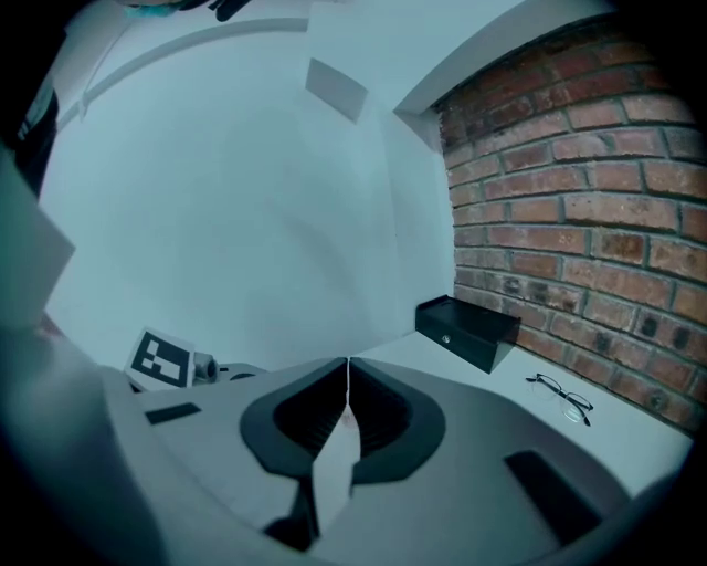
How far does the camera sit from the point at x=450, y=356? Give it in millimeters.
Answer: 338 millimeters
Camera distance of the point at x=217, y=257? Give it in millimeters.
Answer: 402 millimeters
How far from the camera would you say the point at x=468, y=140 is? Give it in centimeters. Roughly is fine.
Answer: 31 centimeters
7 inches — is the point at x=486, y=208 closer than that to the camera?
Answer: no
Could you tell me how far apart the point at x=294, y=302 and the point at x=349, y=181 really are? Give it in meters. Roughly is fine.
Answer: 0.42 meters
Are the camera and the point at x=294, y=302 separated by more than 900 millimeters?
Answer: no
